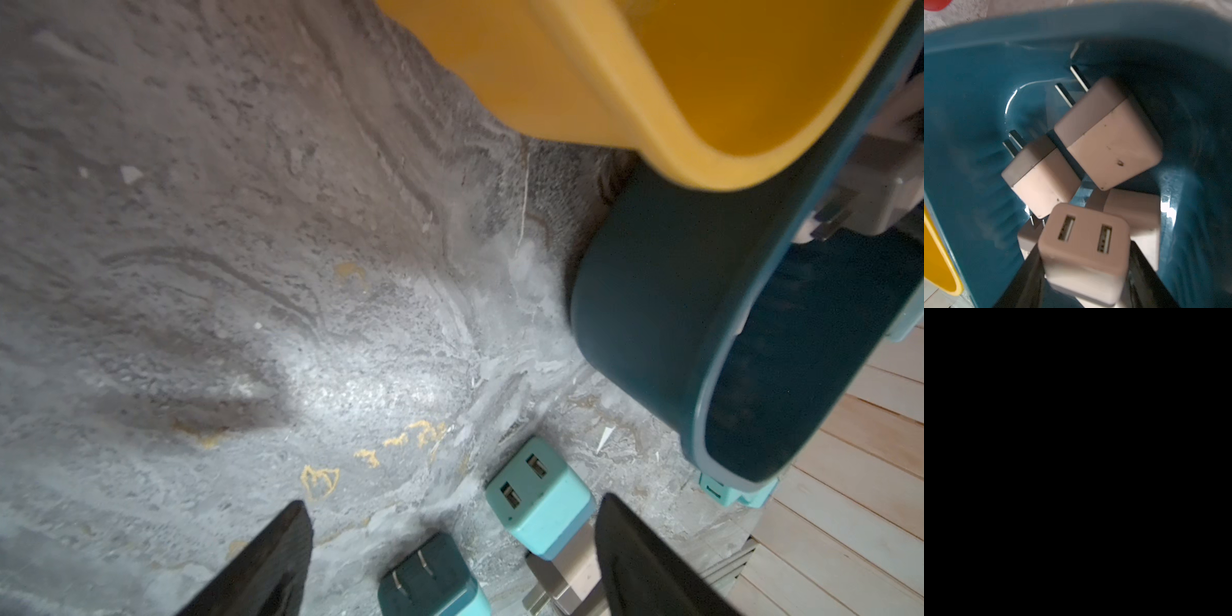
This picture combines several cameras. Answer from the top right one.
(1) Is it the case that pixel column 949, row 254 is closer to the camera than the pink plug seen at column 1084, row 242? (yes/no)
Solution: no
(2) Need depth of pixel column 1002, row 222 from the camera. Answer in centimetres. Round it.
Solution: 15 centimetres
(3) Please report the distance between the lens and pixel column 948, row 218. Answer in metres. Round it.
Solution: 0.12 metres
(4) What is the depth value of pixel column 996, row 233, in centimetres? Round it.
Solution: 15 centimetres
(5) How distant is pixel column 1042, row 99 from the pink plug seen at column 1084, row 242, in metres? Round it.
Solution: 0.09 metres
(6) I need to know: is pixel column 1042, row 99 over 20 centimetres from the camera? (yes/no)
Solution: no
